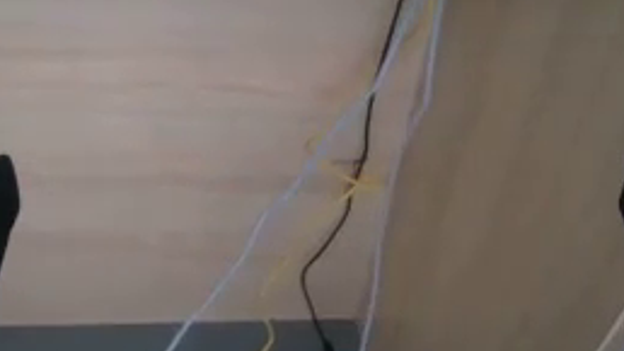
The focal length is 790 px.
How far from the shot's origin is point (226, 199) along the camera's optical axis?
41.54 inches

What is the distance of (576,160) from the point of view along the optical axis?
23.48 inches

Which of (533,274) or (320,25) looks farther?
(320,25)

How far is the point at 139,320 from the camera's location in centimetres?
121.1

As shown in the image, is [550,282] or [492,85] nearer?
[550,282]

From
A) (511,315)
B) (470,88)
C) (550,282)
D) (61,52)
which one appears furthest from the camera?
(61,52)

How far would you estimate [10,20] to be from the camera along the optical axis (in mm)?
839

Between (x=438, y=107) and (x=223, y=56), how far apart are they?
0.24 meters

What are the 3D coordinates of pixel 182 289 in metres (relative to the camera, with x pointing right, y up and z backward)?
(-0.187, -0.169, -1.168)

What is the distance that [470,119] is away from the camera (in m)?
0.79

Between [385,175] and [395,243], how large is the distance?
8.7 centimetres

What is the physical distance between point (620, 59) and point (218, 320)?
32.14 inches

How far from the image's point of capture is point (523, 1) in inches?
26.78

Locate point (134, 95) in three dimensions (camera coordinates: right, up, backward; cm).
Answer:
(-20.3, 8.8, -92.5)

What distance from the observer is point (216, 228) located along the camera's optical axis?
1090 millimetres

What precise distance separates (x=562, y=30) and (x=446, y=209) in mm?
278

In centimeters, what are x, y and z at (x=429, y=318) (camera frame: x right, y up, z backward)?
(13.1, -16.2, -90.5)

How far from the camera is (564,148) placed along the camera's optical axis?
613mm

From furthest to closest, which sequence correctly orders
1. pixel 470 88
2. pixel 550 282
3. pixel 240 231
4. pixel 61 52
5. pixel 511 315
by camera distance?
pixel 240 231 > pixel 61 52 > pixel 470 88 > pixel 511 315 > pixel 550 282

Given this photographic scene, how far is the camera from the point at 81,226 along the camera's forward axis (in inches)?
41.69

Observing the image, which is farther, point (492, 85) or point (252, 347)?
point (252, 347)

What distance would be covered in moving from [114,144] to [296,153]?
222mm

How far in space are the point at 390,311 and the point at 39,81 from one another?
52.1 cm
